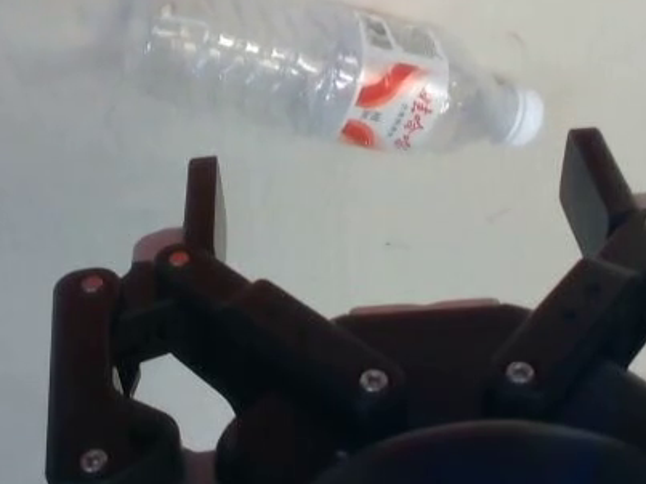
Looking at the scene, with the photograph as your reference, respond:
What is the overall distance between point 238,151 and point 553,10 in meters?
0.19

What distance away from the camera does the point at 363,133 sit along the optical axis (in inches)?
19.89

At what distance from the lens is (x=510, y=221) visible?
661 mm

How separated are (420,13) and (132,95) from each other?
0.16 metres

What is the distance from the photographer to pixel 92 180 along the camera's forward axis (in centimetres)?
57.5

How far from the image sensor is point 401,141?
514 mm

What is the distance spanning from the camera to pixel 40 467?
764 millimetres

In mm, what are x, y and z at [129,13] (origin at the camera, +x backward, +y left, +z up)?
(-505, 100, 117)

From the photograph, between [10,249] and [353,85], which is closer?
[353,85]

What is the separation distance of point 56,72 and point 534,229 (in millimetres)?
331

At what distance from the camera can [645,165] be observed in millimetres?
645

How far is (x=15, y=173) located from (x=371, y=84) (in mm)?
219

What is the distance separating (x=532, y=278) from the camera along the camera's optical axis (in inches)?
27.77

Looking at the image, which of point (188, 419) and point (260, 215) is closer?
point (260, 215)

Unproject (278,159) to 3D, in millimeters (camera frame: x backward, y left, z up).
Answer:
(-588, 27, 50)

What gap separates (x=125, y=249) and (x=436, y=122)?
223mm

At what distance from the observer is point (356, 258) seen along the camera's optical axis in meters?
0.66

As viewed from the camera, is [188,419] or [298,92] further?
[188,419]

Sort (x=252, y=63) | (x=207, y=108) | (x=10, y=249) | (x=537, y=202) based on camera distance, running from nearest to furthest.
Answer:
(x=252, y=63), (x=207, y=108), (x=10, y=249), (x=537, y=202)

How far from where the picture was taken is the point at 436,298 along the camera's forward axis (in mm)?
702

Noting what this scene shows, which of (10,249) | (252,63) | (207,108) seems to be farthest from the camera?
(10,249)

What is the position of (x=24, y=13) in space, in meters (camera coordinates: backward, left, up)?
(-0.495, 0.150, 0.115)

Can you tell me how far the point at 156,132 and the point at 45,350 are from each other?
0.20m
